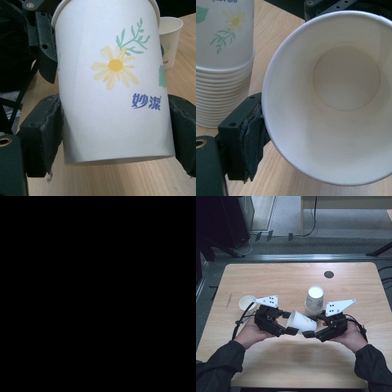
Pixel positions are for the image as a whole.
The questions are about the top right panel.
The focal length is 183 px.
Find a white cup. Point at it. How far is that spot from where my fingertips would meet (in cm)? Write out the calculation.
Where the fingertips would meet: at (332, 103), depth: about 11.2 cm
White cup: at (347, 95), depth: about 14.0 cm
Ahead = object depth - fingertip depth = 14.0 - 11.2 = 2.8 cm
Right of the fingertips: about 1.4 cm
Down from the fingertips: about -0.6 cm
Total distance = sqrt(ahead^2 + right^2 + down^2) = sqrt(2.8^2 + 1.4^2 + (-0.6)^2) = 3.2 cm
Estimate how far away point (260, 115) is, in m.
0.08
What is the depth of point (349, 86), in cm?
13.7
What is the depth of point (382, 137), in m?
0.10
